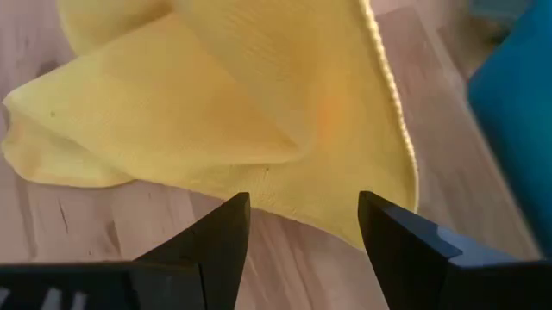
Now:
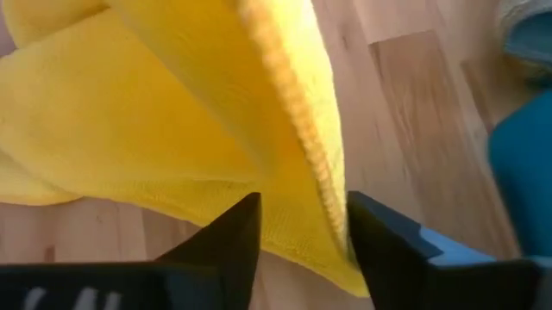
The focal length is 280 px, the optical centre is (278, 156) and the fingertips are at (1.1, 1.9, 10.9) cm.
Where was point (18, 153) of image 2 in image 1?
[80, 142]
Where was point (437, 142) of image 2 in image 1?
[426, 96]
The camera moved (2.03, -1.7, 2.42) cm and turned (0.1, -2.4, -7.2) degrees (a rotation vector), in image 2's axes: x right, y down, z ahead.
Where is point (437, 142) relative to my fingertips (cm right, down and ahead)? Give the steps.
Match in image 1: (426, 96)
Lens distortion: small
Without the rotation = (426, 96) rotated by (-0.1, 2.4, 7.2) degrees = (448, 115)
Parallax in y = 115 − 142 = -27 px
Pixels from centre = 115 − 156 = -41 px
Depth = (focal length × move down − pixels from centre × move ahead) ÷ parallax = (280 × (-1.7) − (-41) × 2.42) ÷ (-27) = (-476 − (-99.22)) ÷ (-27) = -376.78 ÷ (-27) = 14.0 cm
Right of the camera = (x − centre x) × depth ÷ focal length = (437 − 278) × 14.0 ÷ 280 = 8.0 cm
Down from the camera = (y − centre y) × depth ÷ focal length = (142 − 156) × 14.0 ÷ 280 = -0.7 cm
Offset = (right, down, depth) − fingertips = (8.0, -0.7, 14.0) − (1.1, 1.9, 10.9) = (6.9, -2.6, 3.1) cm
Between the fingers? no
